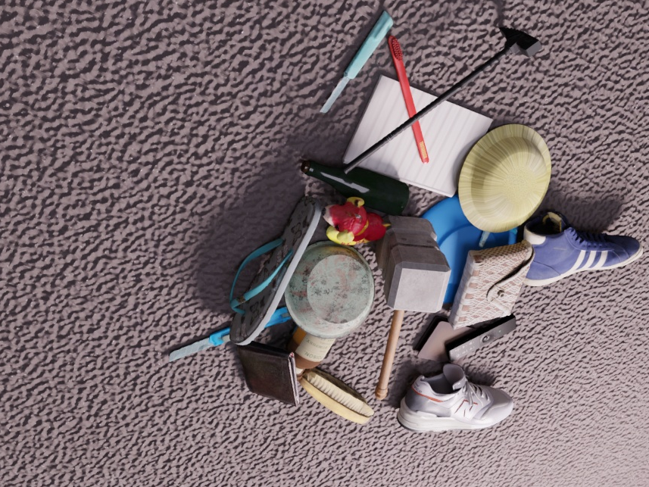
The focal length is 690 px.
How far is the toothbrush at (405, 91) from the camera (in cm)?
102.6
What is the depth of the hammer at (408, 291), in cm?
113.3
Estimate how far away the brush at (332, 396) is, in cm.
125.0
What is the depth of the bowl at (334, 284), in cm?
109.4
